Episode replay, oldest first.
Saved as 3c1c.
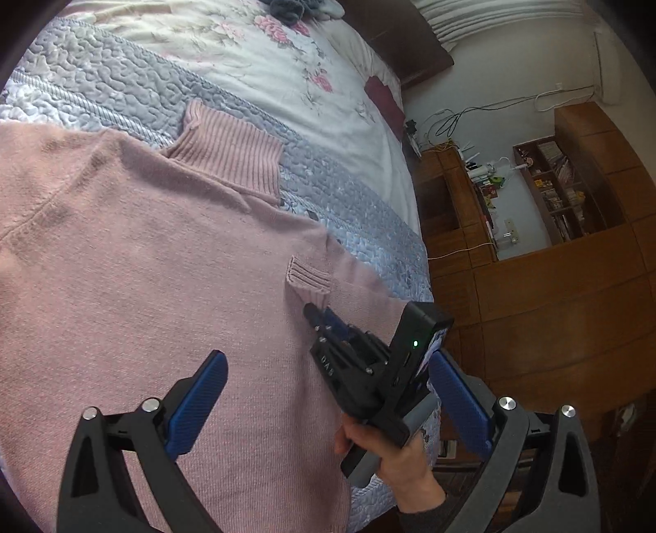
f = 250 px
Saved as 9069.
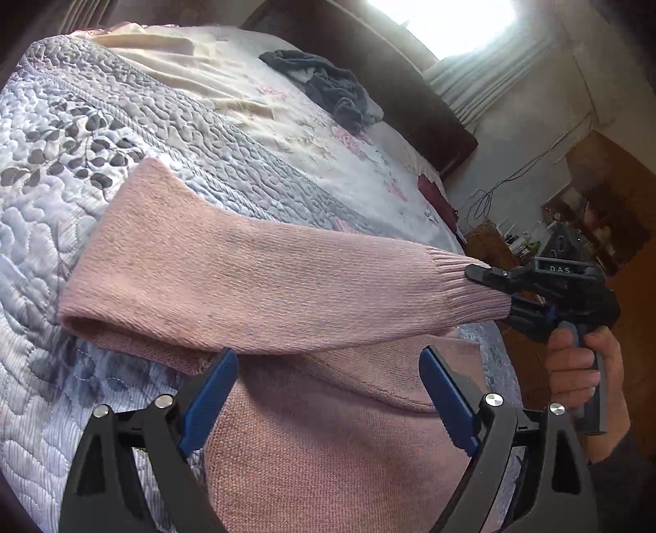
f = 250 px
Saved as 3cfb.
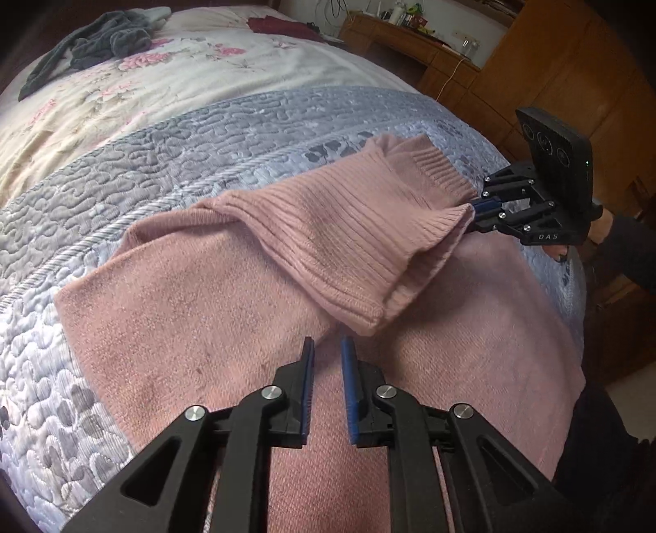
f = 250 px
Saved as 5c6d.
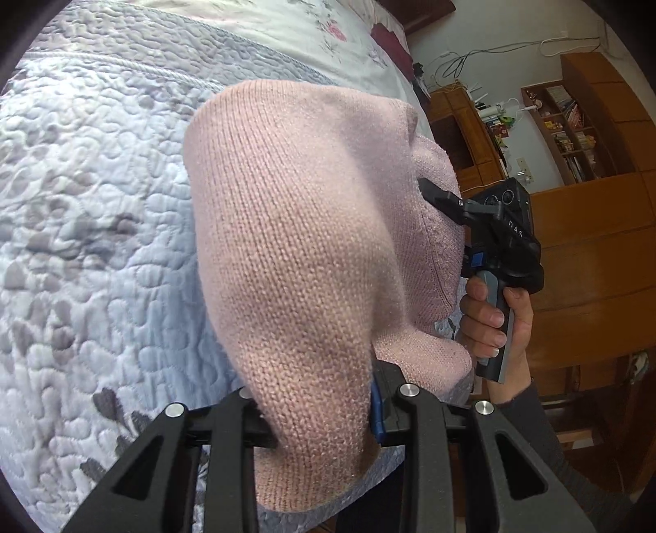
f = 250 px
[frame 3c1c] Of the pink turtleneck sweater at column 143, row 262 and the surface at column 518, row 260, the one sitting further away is the surface at column 518, row 260.
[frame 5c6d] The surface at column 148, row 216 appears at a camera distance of 16cm.
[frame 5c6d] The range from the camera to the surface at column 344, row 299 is 9cm.
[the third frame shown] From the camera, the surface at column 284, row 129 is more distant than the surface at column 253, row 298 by 14cm.
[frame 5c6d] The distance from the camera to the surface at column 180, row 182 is 19cm.
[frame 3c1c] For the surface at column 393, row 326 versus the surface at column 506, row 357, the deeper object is the surface at column 506, row 357.
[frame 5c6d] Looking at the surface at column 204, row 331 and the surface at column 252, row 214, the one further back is the surface at column 204, row 331.
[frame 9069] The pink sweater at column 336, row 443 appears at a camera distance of 17cm.
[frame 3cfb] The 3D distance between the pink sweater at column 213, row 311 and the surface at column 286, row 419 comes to 10cm.
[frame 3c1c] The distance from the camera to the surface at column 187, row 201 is 24cm.
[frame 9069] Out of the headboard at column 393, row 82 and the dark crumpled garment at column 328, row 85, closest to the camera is the dark crumpled garment.
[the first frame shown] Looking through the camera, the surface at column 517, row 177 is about 186cm away.
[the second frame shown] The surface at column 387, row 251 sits 21cm from the camera.
